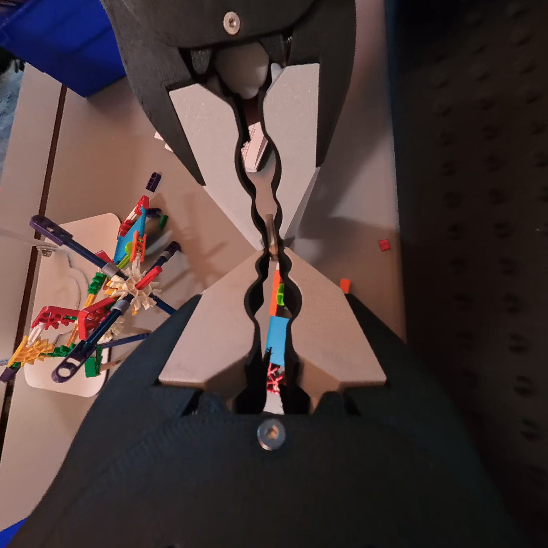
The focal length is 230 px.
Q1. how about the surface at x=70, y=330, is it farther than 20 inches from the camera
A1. no

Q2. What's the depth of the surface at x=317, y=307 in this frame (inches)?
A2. From where the picture was taken, the surface at x=317, y=307 is about 3.5 inches away.

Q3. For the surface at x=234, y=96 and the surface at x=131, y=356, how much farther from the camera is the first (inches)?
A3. From the camera, the surface at x=234, y=96 is more distant than the surface at x=131, y=356 by 1.6 inches.

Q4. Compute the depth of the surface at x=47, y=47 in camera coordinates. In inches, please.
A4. The distance between the lens and the surface at x=47, y=47 is 11.7 inches.

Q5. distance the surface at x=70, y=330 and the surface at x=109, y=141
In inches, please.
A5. Taking depth into account, the surface at x=70, y=330 and the surface at x=109, y=141 are 10.5 inches apart.

